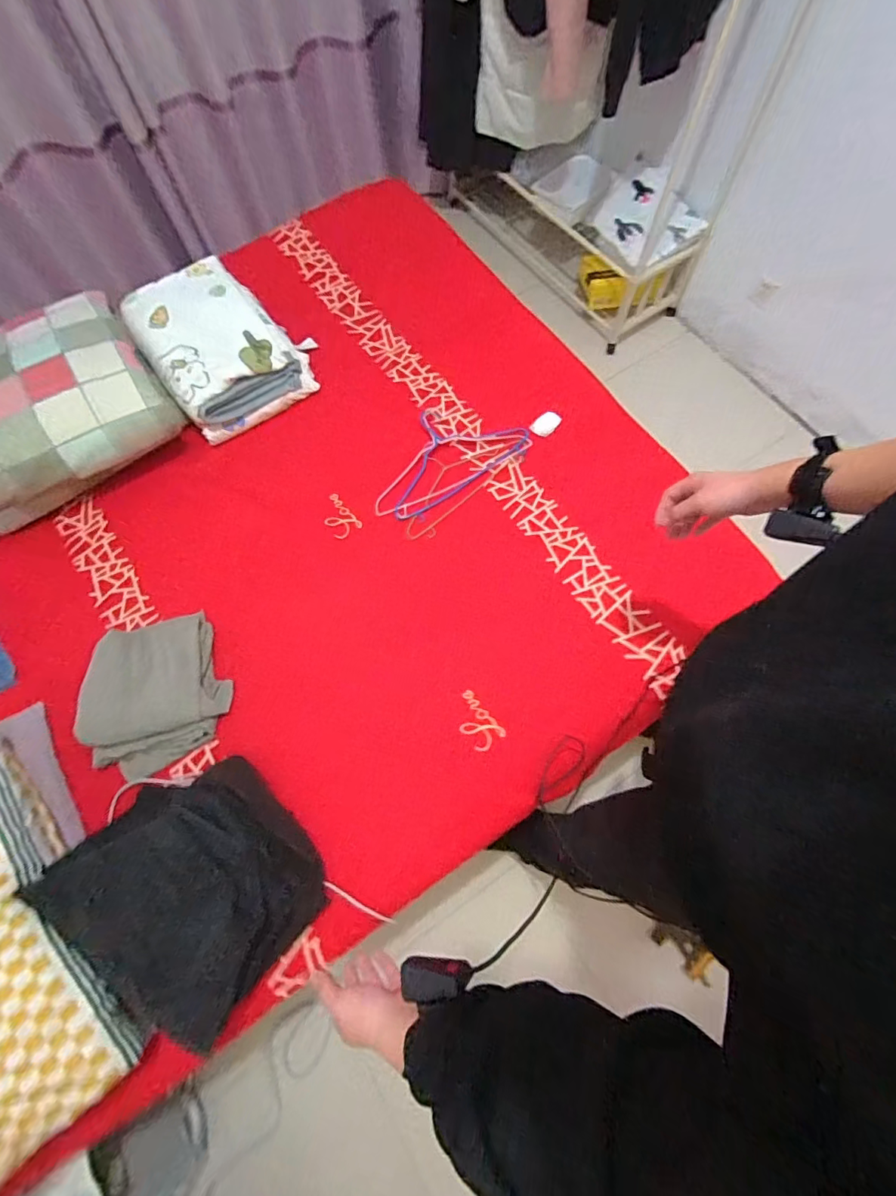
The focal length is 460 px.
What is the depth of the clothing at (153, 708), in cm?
101.8
